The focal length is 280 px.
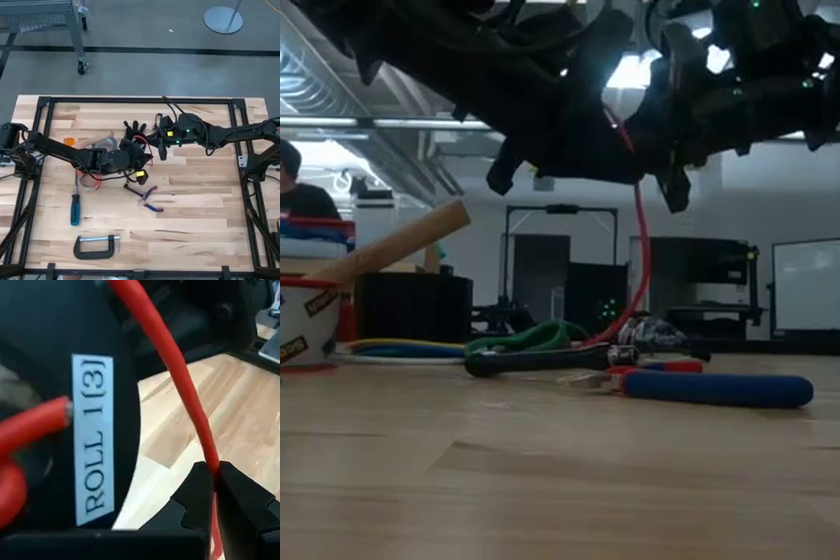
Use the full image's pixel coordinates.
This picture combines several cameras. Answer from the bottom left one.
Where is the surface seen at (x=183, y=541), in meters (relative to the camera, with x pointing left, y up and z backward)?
(-0.005, -0.015, -0.034)

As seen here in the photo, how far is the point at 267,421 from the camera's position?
14.16 inches

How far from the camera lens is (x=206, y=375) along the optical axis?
1.418 ft

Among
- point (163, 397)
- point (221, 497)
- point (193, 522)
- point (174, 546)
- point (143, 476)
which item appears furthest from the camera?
point (163, 397)

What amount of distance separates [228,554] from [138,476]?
0.21 metres

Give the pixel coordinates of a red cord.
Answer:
(209, 450)

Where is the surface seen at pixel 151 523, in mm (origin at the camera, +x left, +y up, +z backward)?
(-3, -23, -63)

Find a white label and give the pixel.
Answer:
[92, 433]

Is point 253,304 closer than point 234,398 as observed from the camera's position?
Yes

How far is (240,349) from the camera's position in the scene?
95 millimetres

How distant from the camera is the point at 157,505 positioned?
0.26 meters

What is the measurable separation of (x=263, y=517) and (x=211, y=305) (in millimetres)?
66

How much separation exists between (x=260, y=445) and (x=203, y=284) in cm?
28.1

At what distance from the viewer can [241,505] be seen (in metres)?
0.07

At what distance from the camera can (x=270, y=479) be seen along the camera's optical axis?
11.39 inches

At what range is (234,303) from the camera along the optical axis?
0.277ft

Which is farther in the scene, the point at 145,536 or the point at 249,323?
the point at 249,323

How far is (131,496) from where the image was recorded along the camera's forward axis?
0.27 m
